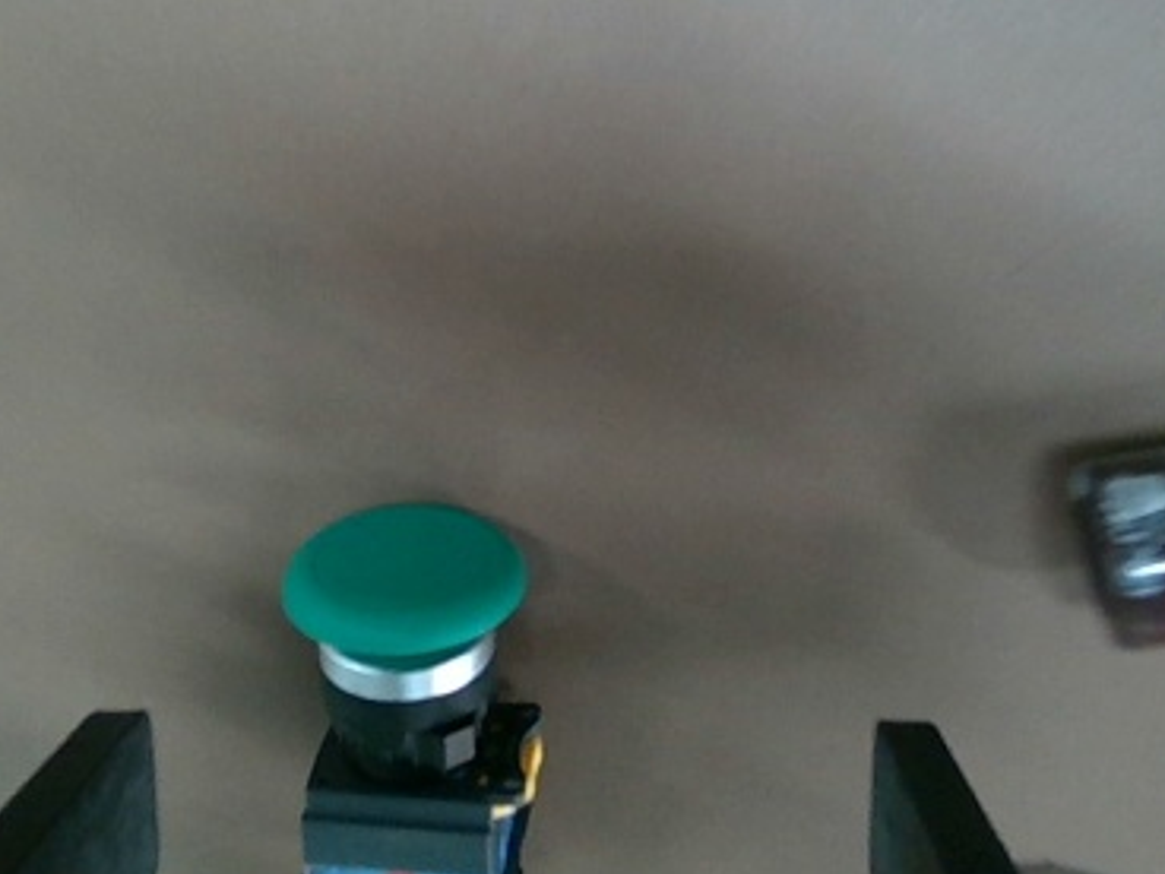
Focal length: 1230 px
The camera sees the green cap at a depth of 8 inches.
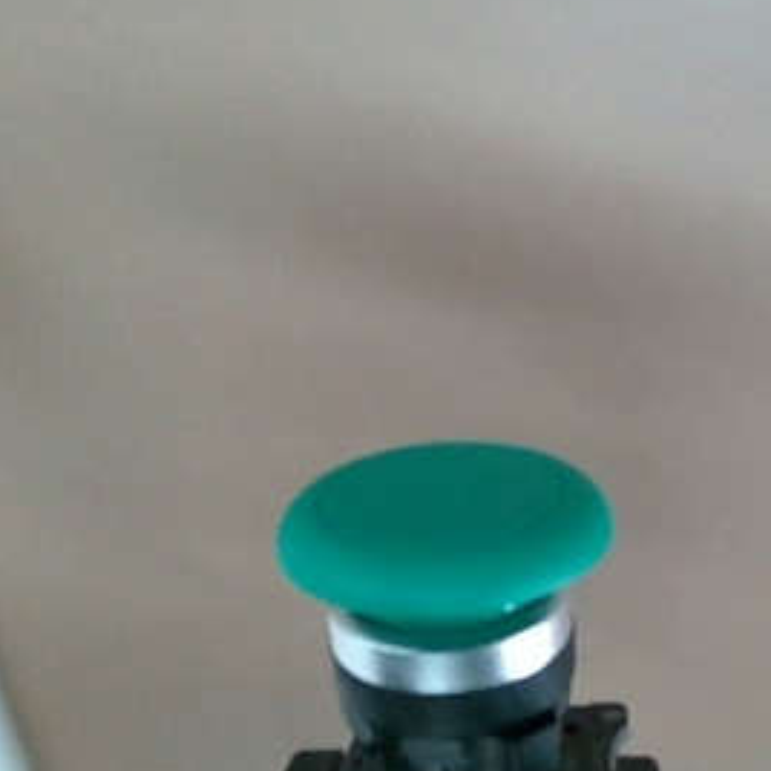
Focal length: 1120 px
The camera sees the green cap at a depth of 5 inches.
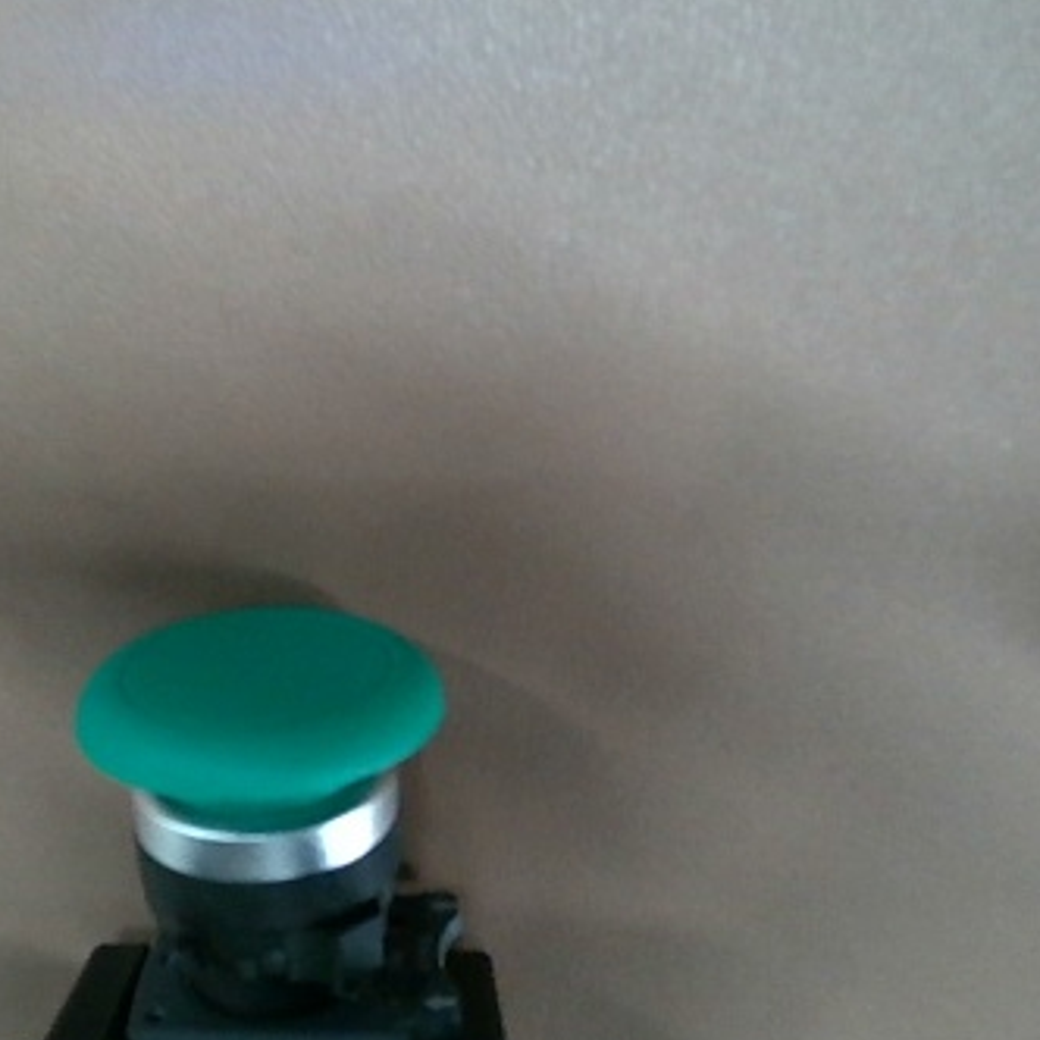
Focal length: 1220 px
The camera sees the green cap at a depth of 5 inches.
